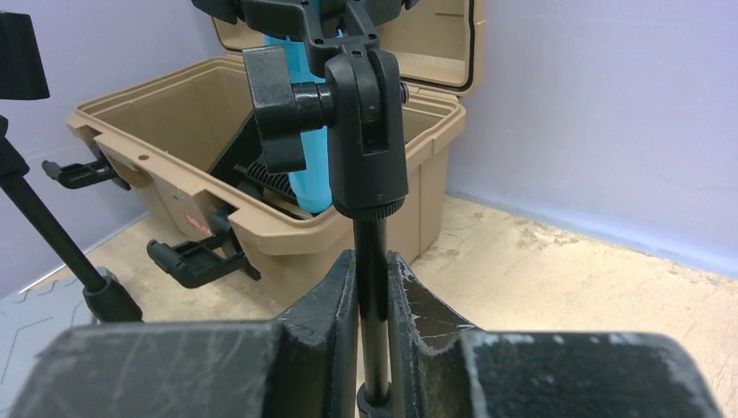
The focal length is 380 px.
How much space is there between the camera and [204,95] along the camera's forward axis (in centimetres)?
59.3

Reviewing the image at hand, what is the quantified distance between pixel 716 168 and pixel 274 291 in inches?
18.10

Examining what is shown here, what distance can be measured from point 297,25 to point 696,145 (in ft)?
1.380

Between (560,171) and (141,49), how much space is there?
63.0 cm

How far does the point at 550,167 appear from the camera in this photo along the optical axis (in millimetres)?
471

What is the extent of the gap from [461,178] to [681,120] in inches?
10.29

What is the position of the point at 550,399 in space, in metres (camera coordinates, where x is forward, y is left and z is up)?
(0.030, -0.014, -0.015)

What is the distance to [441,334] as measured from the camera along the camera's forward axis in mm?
72

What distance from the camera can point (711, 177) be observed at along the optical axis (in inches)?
14.93

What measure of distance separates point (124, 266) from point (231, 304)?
186 mm

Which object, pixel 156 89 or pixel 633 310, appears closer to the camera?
pixel 633 310

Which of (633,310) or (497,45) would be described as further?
(497,45)

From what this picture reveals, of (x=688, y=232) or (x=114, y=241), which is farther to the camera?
(x=114, y=241)

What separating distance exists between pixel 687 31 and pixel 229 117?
607 millimetres

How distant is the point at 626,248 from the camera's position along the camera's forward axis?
44.3cm

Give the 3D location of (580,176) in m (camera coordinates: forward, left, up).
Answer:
(0.455, -0.247, 0.046)

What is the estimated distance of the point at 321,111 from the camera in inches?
3.37

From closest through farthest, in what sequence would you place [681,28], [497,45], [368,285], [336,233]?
[368,285]
[336,233]
[681,28]
[497,45]

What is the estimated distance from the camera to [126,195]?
0.609m

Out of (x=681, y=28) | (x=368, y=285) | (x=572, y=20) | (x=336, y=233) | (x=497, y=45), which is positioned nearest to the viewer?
(x=368, y=285)

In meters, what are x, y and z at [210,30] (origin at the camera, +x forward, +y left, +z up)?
(0.652, 0.289, 0.321)

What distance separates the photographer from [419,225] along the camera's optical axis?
0.413 meters

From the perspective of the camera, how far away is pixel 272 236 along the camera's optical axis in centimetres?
25.6
